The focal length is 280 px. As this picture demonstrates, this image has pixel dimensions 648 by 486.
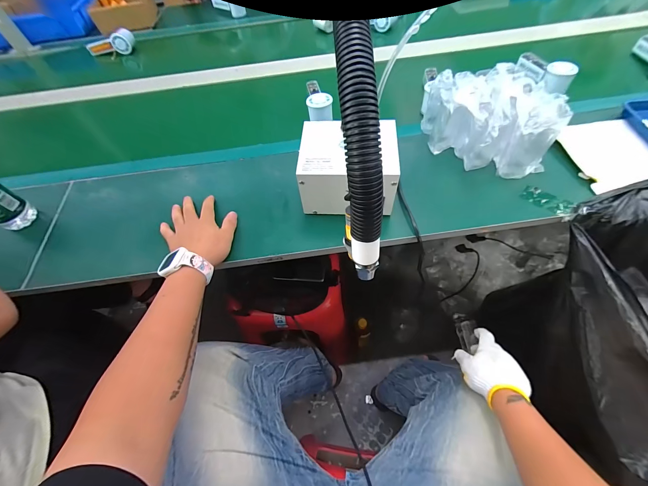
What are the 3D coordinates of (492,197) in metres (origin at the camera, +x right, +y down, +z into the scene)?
(0.313, -0.085, 0.517)

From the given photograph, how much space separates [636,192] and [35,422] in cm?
108.2

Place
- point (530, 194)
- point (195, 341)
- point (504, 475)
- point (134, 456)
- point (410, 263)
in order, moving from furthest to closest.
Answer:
point (410, 263) → point (530, 194) → point (504, 475) → point (195, 341) → point (134, 456)

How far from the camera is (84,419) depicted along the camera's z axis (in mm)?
283

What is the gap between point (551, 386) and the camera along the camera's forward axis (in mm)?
603

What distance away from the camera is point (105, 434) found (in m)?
0.26

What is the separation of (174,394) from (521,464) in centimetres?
46.8

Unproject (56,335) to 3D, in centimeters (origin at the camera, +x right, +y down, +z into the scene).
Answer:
(-63.1, 21.9, 65.9)

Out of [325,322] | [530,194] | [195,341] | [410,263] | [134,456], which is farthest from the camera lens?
[410,263]

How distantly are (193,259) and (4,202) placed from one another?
43.6 cm

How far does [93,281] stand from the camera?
0.48 metres

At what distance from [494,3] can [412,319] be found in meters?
1.23

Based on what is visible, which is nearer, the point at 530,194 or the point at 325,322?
the point at 530,194

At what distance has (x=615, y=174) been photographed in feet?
1.80

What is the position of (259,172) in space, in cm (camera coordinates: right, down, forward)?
(-13.0, -14.4, 56.9)

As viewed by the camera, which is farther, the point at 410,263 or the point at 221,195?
the point at 410,263

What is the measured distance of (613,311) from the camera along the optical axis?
444 millimetres

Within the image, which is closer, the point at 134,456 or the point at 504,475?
the point at 134,456

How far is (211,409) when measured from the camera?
45.2 cm

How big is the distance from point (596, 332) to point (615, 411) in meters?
0.13

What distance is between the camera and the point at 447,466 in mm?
438

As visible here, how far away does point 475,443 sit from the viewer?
1.482ft

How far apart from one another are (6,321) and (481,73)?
910 mm
